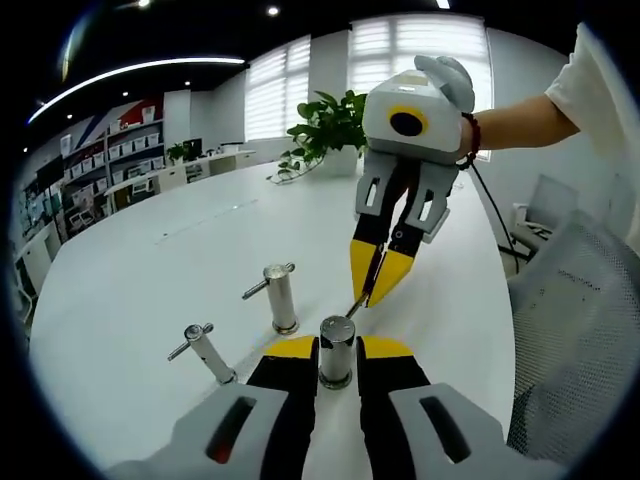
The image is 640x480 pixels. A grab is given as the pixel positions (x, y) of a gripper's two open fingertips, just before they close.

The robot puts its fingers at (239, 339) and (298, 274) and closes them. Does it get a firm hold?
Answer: Yes

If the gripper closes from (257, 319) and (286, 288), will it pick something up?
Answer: No

